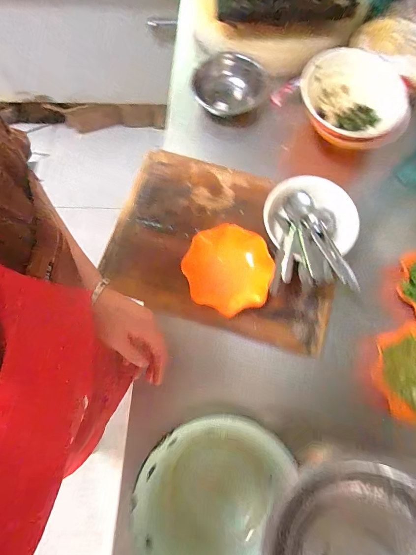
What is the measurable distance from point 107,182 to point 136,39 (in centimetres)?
64.7

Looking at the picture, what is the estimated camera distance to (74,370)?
250 mm

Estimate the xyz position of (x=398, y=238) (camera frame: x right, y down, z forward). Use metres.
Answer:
(0.361, -0.073, 0.568)

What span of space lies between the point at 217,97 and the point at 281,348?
54.7cm

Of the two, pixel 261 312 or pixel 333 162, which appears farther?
pixel 333 162

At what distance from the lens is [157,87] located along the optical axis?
1266mm

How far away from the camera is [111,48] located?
114.8 cm

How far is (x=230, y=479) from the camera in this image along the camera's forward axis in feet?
1.569

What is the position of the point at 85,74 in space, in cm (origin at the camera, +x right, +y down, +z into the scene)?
(-51.8, -85.9, 126.6)

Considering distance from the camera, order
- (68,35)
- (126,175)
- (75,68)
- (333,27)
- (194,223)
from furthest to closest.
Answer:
(126,175), (75,68), (68,35), (333,27), (194,223)

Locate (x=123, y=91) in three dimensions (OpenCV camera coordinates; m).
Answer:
(-0.373, -0.818, 1.317)

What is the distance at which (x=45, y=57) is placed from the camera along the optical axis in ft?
4.019

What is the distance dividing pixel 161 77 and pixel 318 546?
1.450m

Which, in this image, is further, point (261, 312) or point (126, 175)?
point (126, 175)

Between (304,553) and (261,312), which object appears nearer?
(304,553)

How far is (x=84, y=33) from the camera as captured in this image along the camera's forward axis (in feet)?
3.654

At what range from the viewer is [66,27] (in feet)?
3.629

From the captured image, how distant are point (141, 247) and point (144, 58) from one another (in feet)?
3.276

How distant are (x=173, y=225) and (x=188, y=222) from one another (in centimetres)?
2.8

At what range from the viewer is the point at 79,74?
1.270 m

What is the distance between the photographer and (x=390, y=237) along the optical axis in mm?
574

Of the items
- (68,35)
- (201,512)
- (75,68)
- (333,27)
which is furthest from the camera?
(75,68)

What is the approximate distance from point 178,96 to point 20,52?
0.642m
